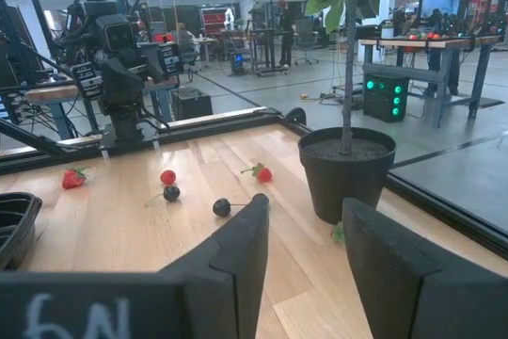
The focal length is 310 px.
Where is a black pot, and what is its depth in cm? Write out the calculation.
Position in the image: (342, 179)
Endpoints: (307, 182), (393, 158)
Size in the image = sqrt((393 - 307)^2 + (182 - 158)^2) = 89 px
Physical size: about 10.7 cm
Distance from the camera = focal length * physical size / size in the image = 310 * 10.7 / 89 = 37.3 cm
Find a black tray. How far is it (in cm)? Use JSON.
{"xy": [6, 211], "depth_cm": 42.2}
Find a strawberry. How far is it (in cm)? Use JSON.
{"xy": [74, 177], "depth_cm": 54.8}
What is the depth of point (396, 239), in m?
0.073
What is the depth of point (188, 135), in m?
0.753
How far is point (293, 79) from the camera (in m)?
4.231
